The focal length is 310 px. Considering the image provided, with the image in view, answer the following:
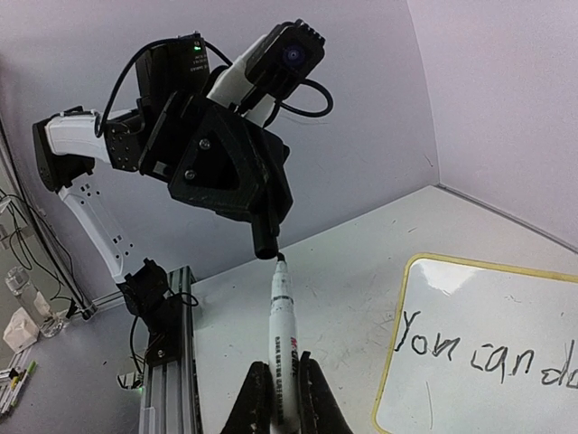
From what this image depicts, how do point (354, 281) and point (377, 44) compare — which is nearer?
point (354, 281)

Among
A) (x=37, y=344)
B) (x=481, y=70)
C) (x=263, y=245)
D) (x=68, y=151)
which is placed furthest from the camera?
(x=37, y=344)

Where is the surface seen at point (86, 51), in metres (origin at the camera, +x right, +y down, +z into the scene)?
(-0.418, -0.356, 0.511)

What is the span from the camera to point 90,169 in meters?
0.466

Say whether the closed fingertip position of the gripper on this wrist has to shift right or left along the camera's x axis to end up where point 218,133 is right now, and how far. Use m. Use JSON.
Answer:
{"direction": "left", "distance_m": 0.040}

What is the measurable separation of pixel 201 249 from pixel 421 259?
57.1cm

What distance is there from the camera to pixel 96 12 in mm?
484

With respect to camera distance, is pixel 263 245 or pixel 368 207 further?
pixel 368 207

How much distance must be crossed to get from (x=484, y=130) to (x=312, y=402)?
2.508 feet

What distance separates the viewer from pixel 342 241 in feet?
2.350

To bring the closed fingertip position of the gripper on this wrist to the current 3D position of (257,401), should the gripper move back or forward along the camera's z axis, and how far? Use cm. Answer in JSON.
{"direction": "back", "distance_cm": 2.6}

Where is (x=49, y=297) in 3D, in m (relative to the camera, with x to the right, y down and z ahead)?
(-0.646, 0.218, 0.682)

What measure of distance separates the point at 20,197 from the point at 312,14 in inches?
31.98

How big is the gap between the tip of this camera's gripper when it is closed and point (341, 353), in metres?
0.379

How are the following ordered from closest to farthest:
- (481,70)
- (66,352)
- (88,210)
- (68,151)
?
(68,151) → (88,210) → (481,70) → (66,352)

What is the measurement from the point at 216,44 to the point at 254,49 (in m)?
0.486

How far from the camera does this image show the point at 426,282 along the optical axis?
0.898ft

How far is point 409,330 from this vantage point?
0.280 meters

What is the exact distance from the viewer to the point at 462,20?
1.697 feet

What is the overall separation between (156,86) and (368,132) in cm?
62.5

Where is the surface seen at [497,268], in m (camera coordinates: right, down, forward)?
(0.187, 0.043, 0.224)

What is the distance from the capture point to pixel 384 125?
77.0 cm

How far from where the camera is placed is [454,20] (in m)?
0.541

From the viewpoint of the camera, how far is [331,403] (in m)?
0.067

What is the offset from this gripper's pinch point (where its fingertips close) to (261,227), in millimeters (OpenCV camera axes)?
(-12, -47, 56)

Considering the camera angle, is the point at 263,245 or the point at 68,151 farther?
the point at 68,151

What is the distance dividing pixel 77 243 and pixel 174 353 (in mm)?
395
